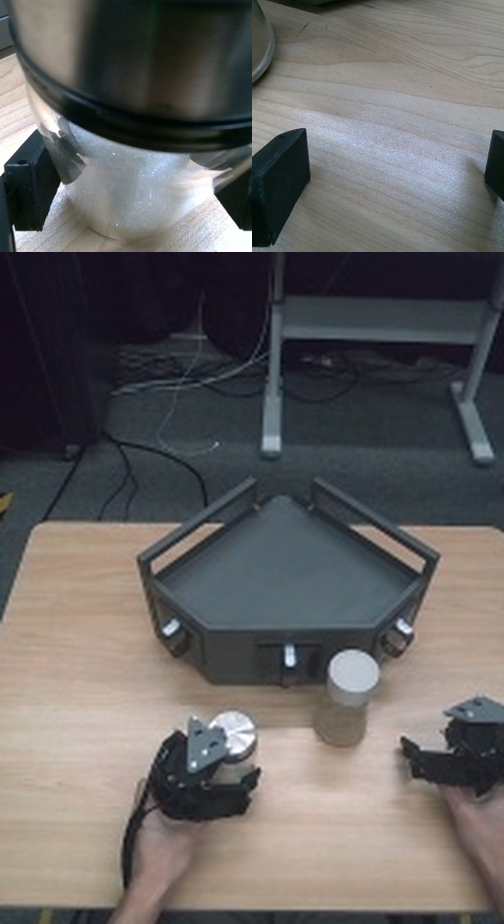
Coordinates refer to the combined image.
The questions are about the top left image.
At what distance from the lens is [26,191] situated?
6.7 cm

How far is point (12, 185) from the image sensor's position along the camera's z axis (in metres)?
0.066

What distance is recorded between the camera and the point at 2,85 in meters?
0.152

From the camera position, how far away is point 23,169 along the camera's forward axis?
2.59 inches

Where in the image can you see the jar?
[132,189]
